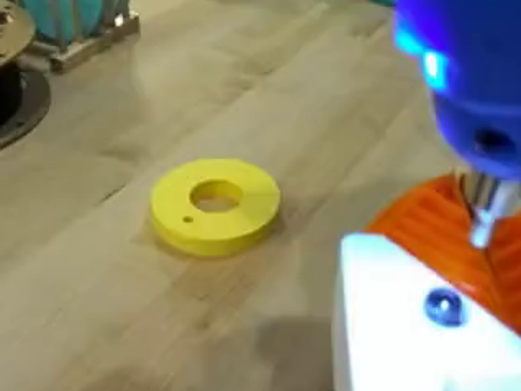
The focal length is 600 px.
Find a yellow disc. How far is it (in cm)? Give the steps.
Pixel: (225, 187)
Edges: (151, 207), (277, 207)
Apparent size = 277 - 151 = 126 px
Actual size ≈ 8.5 cm
Depth = focal length × actual size / apparent size = 600 × 8.5 / 126 = 40.5 cm
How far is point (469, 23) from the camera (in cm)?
7.9
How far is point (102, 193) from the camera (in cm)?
43.4
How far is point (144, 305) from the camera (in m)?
0.354
